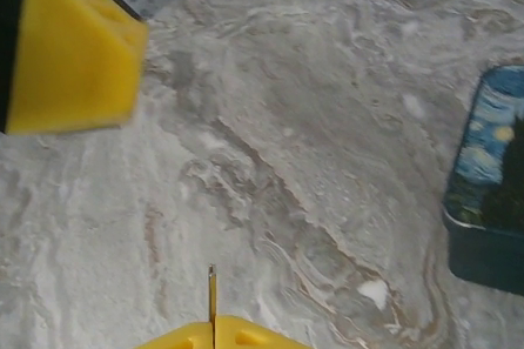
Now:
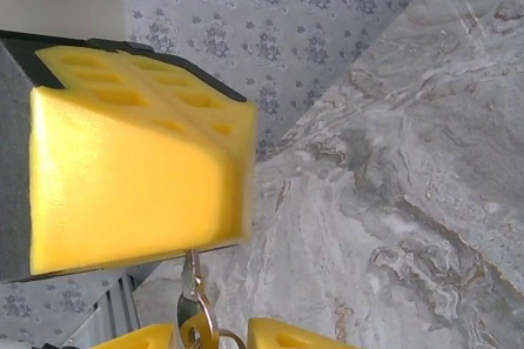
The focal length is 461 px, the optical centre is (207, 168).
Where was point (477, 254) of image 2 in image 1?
[271, 169]
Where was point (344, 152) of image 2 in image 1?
[170, 71]
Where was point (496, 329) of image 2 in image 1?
[276, 228]
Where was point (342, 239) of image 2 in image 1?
[159, 151]
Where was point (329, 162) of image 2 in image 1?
[155, 79]
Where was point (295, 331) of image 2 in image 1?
on the gripper
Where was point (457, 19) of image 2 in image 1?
out of view
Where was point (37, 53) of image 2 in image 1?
moved
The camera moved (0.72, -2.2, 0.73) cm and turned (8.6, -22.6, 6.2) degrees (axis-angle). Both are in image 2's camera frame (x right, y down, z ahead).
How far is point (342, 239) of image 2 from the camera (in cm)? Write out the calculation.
Same point in image 1: (159, 151)
Lens distortion: small
With the camera's turn undone = (159, 151) rotated by (-8.6, 22.6, -6.2) degrees = (347, 217)
Parallax in y = 217 - 239 = -22 px
Pixels from centre = 217 - 168 = 49 px
Depth = (focal length · move down - pixels from centre · move ahead) / parallax = (461 · (-2.2) - 49 · 0.73) / (-22) = (-1014.2 - 35.77) / (-22) = -1049.97 / (-22) = 47.7 cm
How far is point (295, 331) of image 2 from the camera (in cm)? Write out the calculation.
Same point in image 1: it moves with the camera, so can't triangulate
Depth by eye ≈ 8.3 cm
